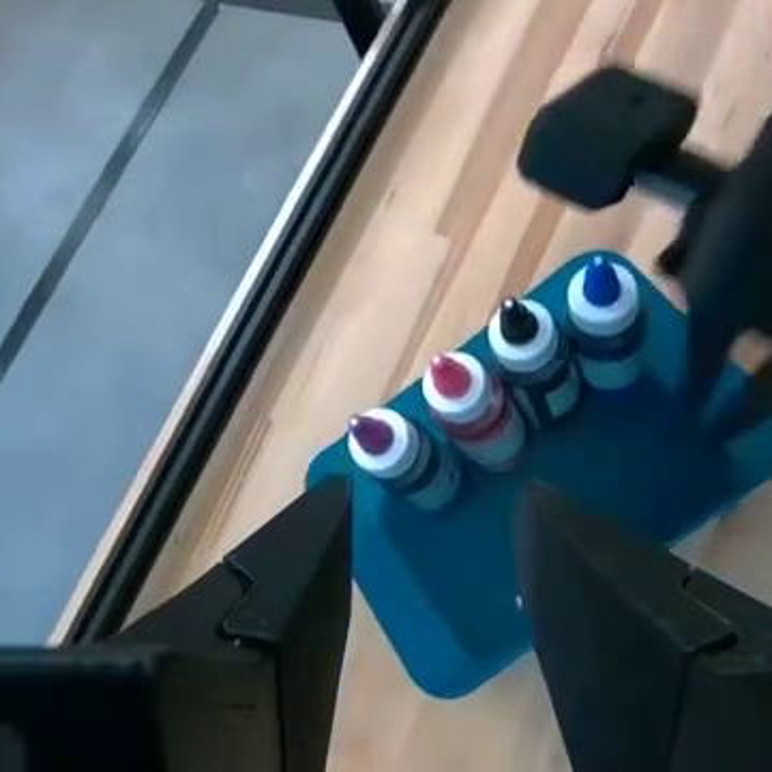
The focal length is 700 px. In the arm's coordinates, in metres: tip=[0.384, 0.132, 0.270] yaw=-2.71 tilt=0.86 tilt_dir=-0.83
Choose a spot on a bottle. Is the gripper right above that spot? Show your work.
Bottle: at (399, 453)
Spot straight below the gripper: (587, 660)
Offset right in the picture ≈ -0.061 m
Offset up in the picture ≈ 0.076 m
Picture right, in the arm's axes = (cos(yaw), sin(yaw)) = (cos(-2.71), sin(-2.71)) = (-0.908, -0.418)
Picture up, in the arm's axes = (-sin(yaw), cos(yaw)) = (0.418, -0.908)
Move = offset right · picture right + offset up · picture up = -0.061 · (-0.908, -0.418) + 0.076 · (0.418, -0.908) = (0.087, -0.044) m
Goal = tip + move = (0.384, 0.132) + (0.087, -0.044) = (0.471, 0.088) m
Distance to move = √(0.087² + (-0.044)²) = 0.097 m
Lined up (within 0.02 m)? 0.097 ≥ 0.02, so no
